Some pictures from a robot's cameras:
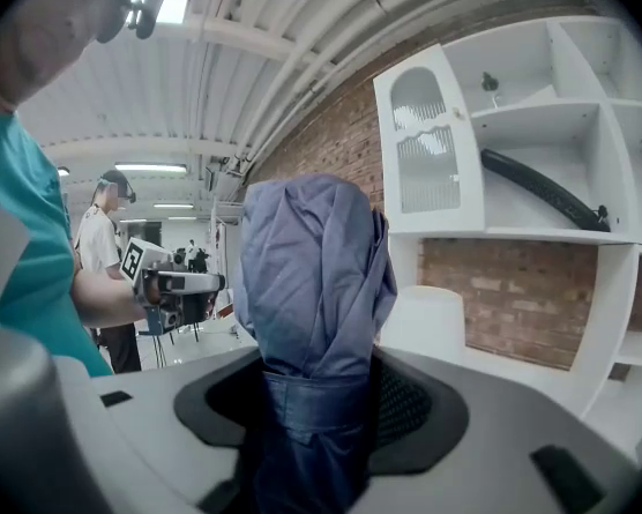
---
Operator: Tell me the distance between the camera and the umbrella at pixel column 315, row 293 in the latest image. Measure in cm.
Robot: 8.4
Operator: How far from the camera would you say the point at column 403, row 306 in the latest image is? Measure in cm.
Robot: 34.4
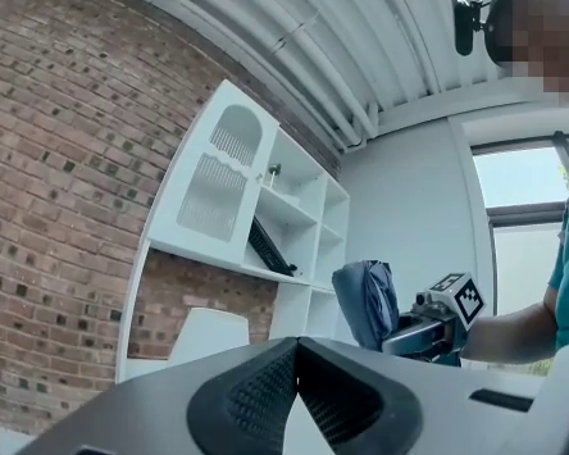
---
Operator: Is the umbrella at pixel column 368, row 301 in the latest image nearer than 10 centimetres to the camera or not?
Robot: Nope
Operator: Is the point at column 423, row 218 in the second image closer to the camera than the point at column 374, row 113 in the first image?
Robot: Nope
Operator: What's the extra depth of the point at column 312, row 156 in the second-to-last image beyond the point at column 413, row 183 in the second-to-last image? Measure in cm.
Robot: 95.2
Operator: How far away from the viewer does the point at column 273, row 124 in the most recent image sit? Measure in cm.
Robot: 80.8
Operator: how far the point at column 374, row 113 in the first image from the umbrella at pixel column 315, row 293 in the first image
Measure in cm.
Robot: 126.1
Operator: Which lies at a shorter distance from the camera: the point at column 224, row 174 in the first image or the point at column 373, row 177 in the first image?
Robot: point at column 373, row 177 in the first image
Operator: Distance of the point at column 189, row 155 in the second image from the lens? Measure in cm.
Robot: 54.2
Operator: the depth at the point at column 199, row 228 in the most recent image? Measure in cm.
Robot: 55.3
